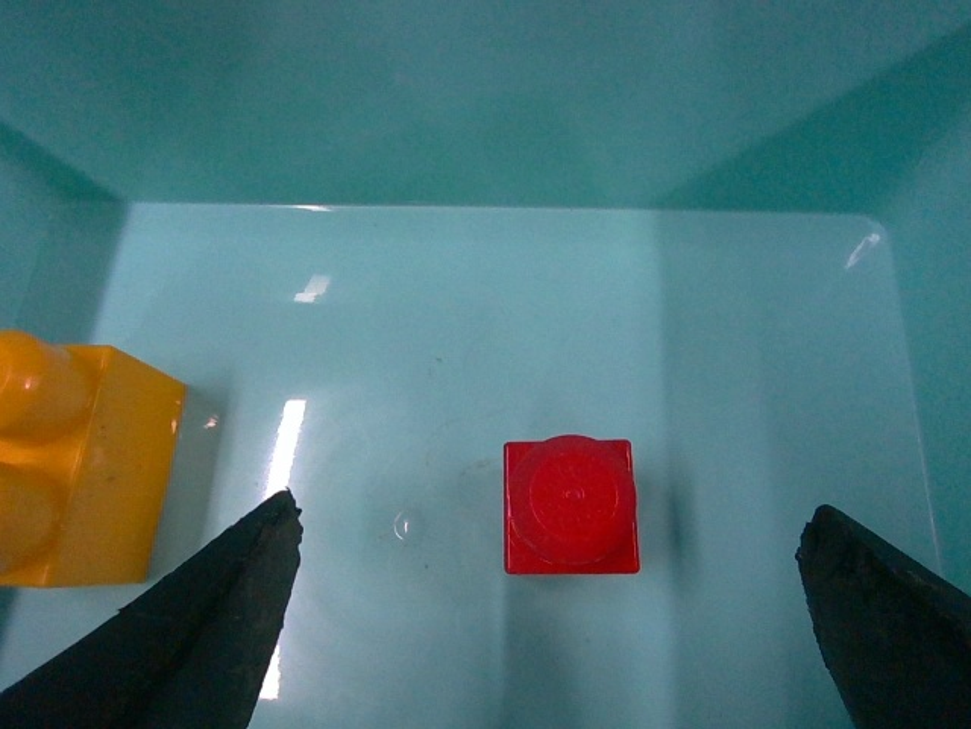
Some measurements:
Tell me the along-axis distance from the gripper's tips to the red block located at (571, 494). Give it in metres.
0.024 m.
Within 0.04 m, is the end effector aimed at the red block located at (571, 494)? True or false?
True.
